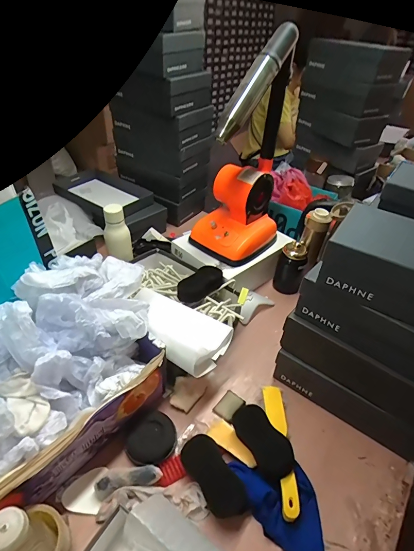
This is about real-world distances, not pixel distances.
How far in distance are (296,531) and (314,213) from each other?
0.684m

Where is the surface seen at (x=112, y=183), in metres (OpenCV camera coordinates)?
(-0.341, -0.332, 1.196)

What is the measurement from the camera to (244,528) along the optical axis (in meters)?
0.529

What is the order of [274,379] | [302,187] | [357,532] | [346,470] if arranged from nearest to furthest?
[357,532] → [346,470] → [274,379] → [302,187]

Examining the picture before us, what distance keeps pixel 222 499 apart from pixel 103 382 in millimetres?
267

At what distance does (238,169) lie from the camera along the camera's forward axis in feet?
2.758

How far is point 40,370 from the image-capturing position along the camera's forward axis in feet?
1.662

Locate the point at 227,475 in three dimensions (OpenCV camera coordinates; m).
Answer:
(0.034, 0.331, 0.547)

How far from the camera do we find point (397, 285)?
483 millimetres

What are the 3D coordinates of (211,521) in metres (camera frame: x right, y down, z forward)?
(0.008, 0.393, 0.529)

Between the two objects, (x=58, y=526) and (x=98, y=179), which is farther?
(x=98, y=179)

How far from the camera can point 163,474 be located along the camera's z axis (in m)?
0.564

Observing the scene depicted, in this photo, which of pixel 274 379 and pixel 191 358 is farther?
pixel 274 379

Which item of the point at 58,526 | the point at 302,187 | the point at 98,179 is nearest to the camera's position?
the point at 58,526

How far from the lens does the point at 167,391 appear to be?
697mm

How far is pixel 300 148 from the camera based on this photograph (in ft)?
4.304

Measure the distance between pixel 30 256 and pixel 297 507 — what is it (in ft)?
2.071

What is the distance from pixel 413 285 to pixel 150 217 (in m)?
0.860

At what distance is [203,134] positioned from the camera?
41.05 inches

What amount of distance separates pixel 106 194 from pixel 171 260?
1.401 feet

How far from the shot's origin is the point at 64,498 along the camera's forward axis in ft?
1.764

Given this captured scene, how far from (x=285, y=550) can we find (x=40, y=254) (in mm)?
657

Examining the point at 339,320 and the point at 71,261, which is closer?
the point at 339,320
